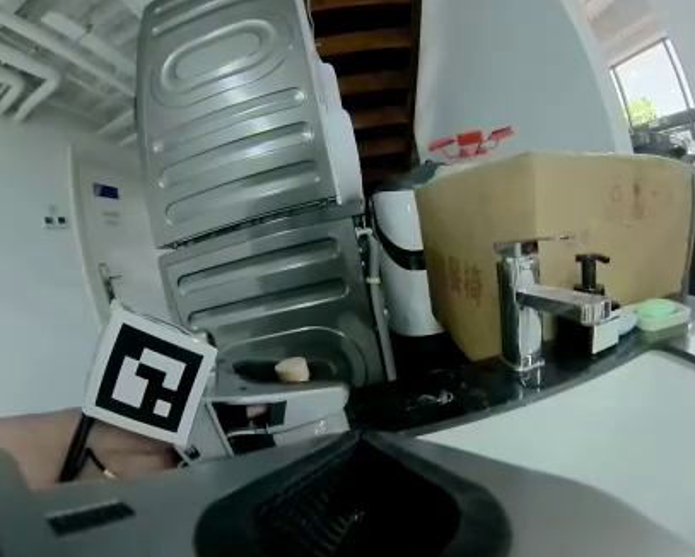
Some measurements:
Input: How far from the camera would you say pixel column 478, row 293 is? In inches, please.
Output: approximately 19.0 in
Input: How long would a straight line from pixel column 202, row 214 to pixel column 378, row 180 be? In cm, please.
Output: approximately 192.0 cm
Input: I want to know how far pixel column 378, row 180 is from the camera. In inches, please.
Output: approximately 87.8 in
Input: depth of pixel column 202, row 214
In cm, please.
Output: approximately 55.7 cm
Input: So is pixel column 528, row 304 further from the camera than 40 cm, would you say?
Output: nope
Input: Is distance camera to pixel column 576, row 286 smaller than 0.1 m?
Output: nope
